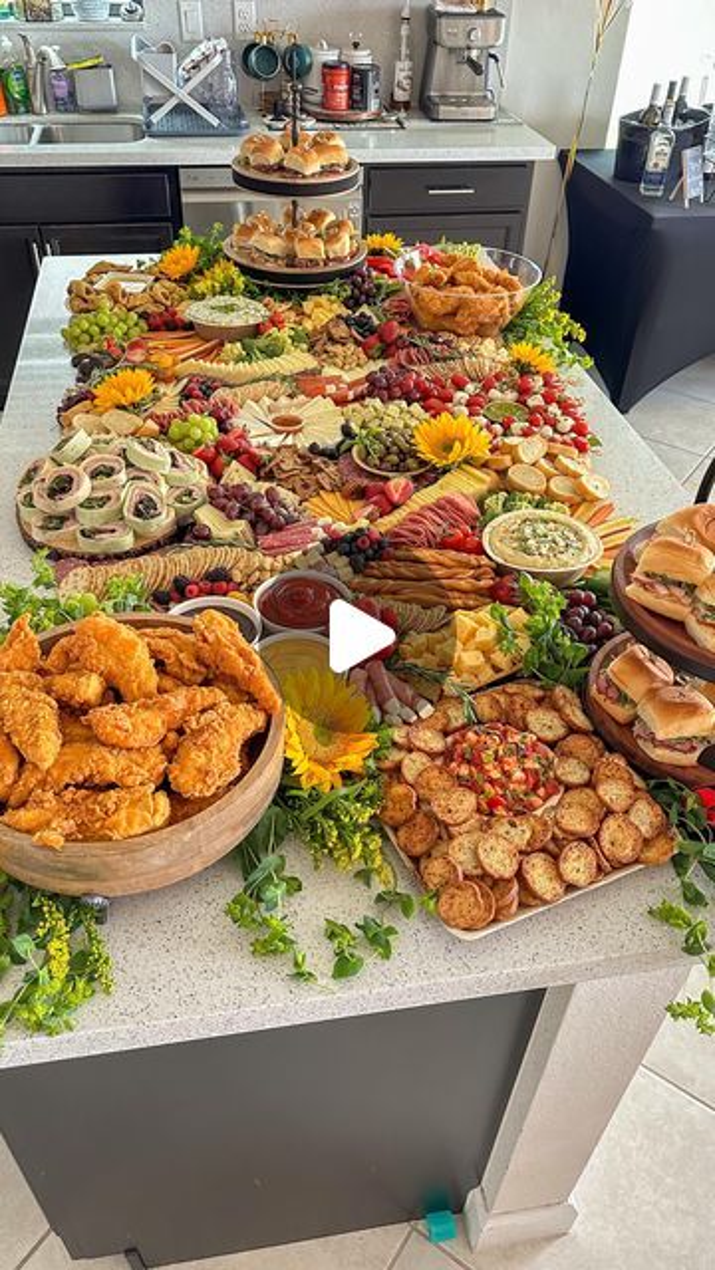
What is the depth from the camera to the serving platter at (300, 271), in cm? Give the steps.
Opposite edges: (225, 255), (364, 262)
Actual size across the view ~ 37.5 cm
Apparent size = sqrt((364 - 225)**2 + (262 - 255)**2) = 139 px
Focal length ~ 980 px
Depth = focal length * actual size / apparent size = 980 * 37.5 / 139 = 264.4 cm
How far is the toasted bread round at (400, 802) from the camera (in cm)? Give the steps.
Opposite edges: (395, 780), (395, 830)
Actual size across the view ~ 6.2 cm
Apparent size = 830 - 780 = 50 px
Depth = focal length * actual size / apparent size = 980 * 6.2 / 50 = 121.5 cm
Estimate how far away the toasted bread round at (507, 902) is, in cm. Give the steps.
Opposite edges: (503, 880), (507, 920)
Actual size across the view ~ 4.7 cm
Apparent size = sqrt((507 - 503)**2 + (920 - 880)**2) = 40 px
Depth = focal length * actual size / apparent size = 980 * 4.7 / 40 = 115.2 cm
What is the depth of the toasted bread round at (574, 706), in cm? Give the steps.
Opposite edges: (555, 685), (589, 733)
Actual size across the view ~ 8.1 cm
Apparent size = sqrt((589 - 555)**2 + (733 - 685)**2) = 59 px
Depth = focal length * actual size / apparent size = 980 * 8.1 / 59 = 134.5 cm
